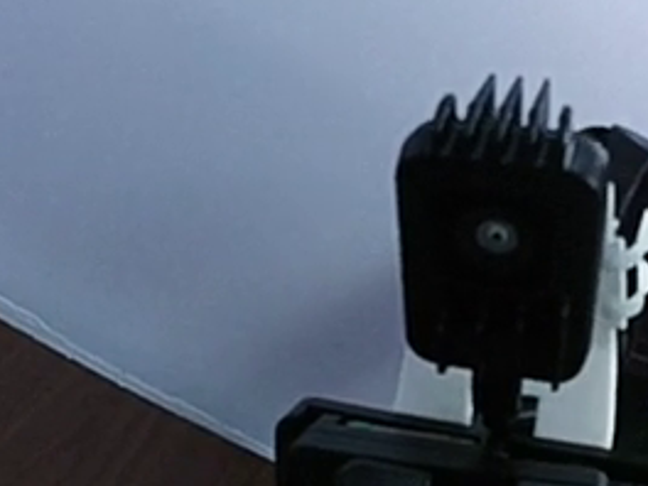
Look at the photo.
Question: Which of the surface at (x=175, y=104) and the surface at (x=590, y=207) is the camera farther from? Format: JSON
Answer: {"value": "surface at (x=175, y=104)"}

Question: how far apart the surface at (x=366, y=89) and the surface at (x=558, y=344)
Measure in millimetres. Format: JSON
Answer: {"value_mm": 526}

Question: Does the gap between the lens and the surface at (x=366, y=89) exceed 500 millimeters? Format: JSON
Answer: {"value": true}

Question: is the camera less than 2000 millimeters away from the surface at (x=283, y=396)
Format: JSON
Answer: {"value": true}

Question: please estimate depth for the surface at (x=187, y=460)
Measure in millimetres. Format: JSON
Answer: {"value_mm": 657}

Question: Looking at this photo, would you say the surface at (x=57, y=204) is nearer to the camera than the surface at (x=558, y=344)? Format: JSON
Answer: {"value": false}

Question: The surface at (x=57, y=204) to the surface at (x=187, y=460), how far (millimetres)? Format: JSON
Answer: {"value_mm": 260}

